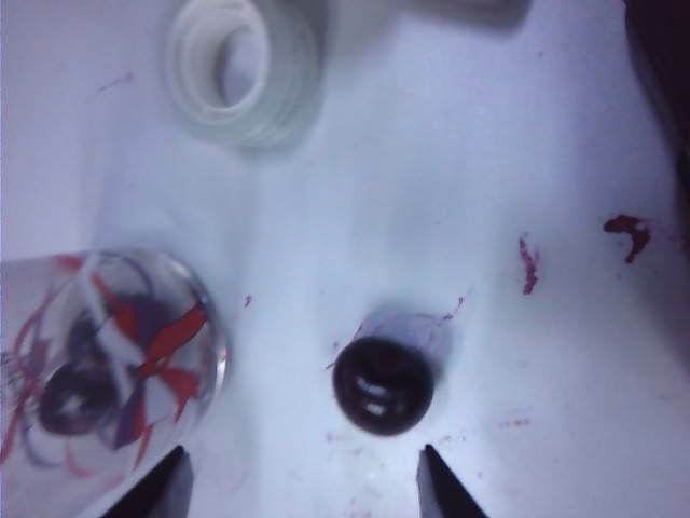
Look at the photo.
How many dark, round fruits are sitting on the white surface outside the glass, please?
There is one dark, round fruit outside the glass.
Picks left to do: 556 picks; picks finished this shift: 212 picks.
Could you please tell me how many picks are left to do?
There are 556 picks left to do.
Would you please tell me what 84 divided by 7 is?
84 divided by 7 is 12.
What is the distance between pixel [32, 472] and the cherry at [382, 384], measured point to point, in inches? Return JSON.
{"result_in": 3.3}
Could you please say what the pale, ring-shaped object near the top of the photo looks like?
It looks like a roll of translucent tape.
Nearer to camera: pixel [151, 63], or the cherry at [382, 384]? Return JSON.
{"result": "cherry at [382, 384]"}
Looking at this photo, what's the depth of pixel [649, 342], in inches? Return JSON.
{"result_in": 4.7}
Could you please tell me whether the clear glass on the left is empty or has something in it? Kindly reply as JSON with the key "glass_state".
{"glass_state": "has something in it"}
